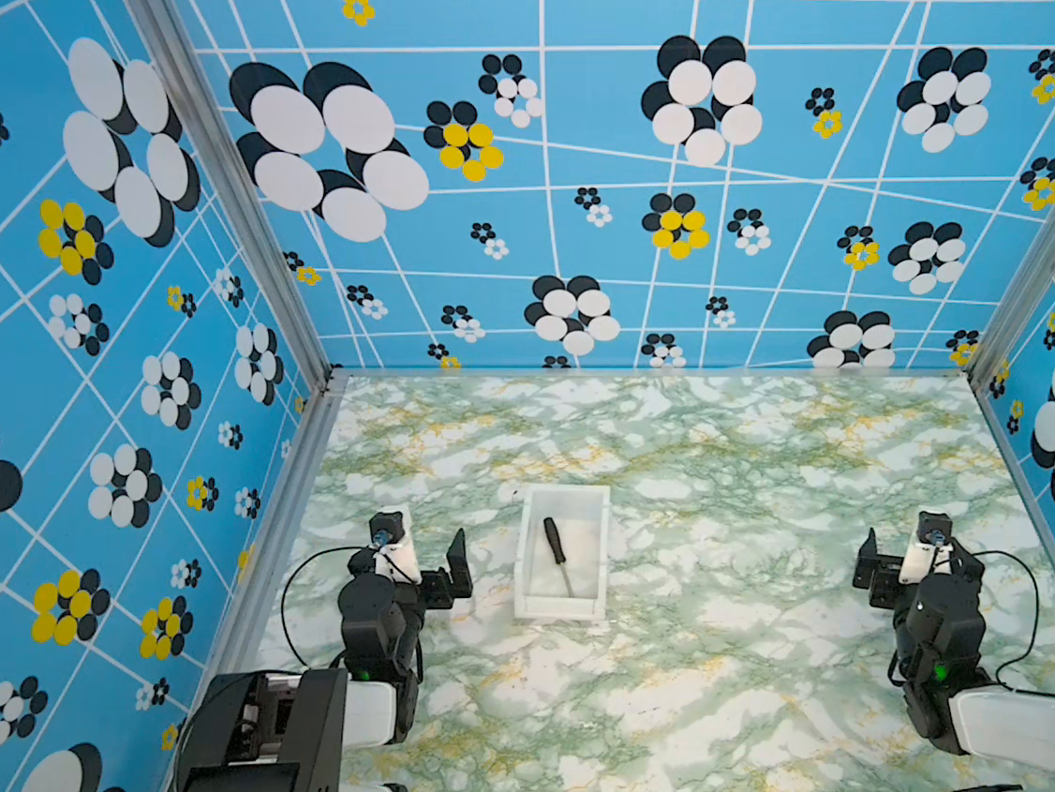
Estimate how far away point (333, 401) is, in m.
1.209
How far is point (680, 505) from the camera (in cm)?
105.2
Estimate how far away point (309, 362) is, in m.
1.216
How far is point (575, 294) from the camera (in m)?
1.149
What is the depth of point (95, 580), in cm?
74.5
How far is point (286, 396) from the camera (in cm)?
118.1
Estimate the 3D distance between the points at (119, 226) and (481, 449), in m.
0.550
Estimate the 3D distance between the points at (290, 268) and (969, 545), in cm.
111.9
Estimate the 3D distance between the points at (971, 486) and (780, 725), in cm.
50.0
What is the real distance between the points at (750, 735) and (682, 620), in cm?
16.3
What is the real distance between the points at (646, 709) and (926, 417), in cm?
68.6
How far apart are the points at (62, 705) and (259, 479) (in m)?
0.459
